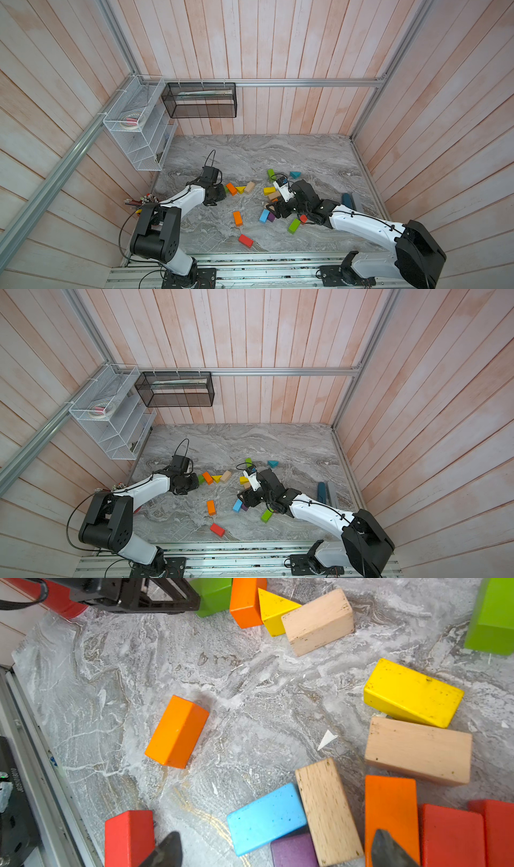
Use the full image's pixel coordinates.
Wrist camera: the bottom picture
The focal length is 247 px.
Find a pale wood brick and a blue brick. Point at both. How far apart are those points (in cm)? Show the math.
Pale wood brick: pixel (327, 812), depth ≈ 16.6 cm
Blue brick: pixel (267, 818), depth ≈ 17.8 cm
Gap in the image plane ≈ 4.2 cm
Depth gap = 17.8 − 16.6 = 1.2 cm
Total distance = √(gap in the image plane² + depth gap²) = √(4.2² + 1.2²) = 4.4 cm
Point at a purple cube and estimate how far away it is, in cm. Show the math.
Position in the image: (295, 863)
Edges: (273, 863), (316, 856)
Size in the image = √((316 − 273)² + (863 − 856)²) = 44 px
Actual size ≈ 3.0 cm
Depth = focal length × actual size ÷ size in the image = 247 × 3.0 ÷ 44 = 16.8 cm
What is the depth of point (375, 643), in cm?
22.6
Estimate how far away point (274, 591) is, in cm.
28.7
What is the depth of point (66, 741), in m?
0.32
